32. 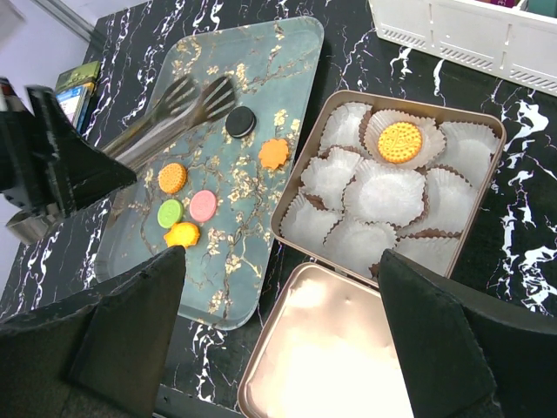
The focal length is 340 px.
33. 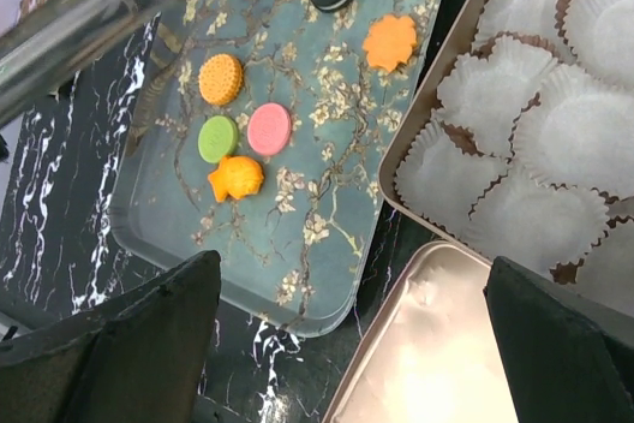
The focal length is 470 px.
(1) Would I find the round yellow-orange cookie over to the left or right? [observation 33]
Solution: left
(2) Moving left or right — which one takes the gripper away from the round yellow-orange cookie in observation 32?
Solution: left
